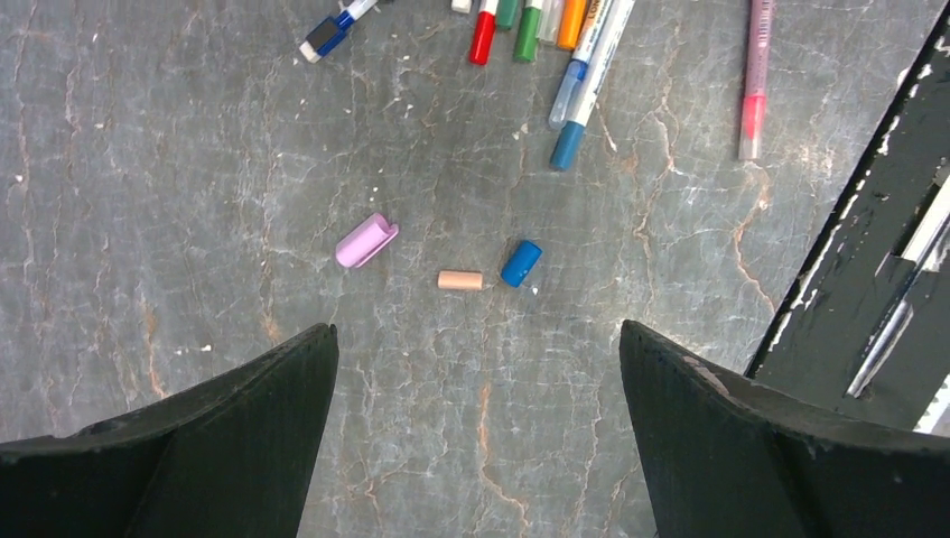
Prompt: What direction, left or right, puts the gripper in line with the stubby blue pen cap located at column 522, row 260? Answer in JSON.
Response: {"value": "right"}

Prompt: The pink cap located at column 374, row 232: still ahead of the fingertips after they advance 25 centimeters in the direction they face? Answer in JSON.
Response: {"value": false}

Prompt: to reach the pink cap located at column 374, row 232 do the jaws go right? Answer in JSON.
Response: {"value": false}

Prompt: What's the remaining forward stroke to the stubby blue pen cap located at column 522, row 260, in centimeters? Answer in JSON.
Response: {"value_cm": 13.2}

